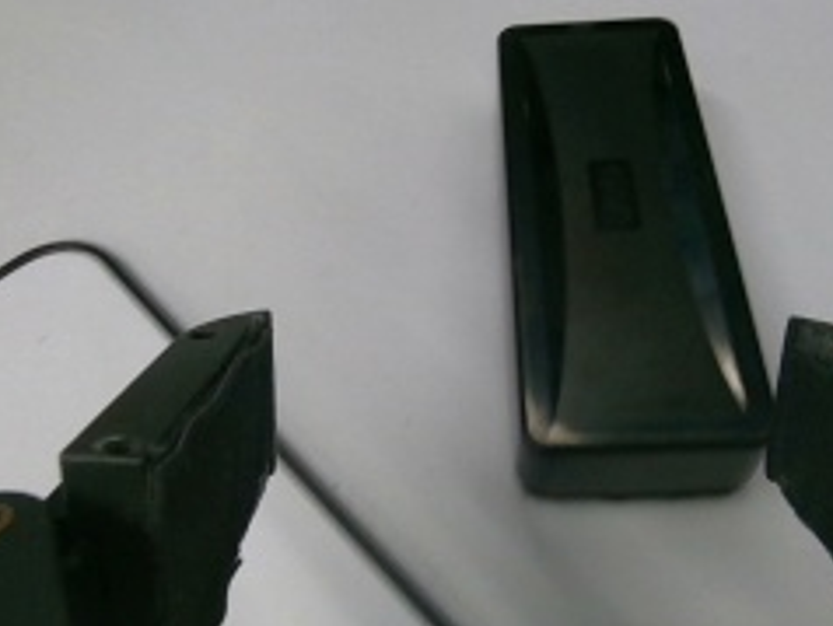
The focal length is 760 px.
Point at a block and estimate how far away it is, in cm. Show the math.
Pixel: (624, 253)
Endpoints: (512, 265), (732, 254)
Size in the image = √((732 − 512)² + (265 − 254)²) = 220 px
True size ≈ 4.5 cm
Distance = focal length × true size / size in the image = 760 × 4.5 / 220 = 15.5 cm
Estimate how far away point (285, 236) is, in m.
0.203
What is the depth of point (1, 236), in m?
0.212
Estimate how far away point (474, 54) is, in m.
0.235
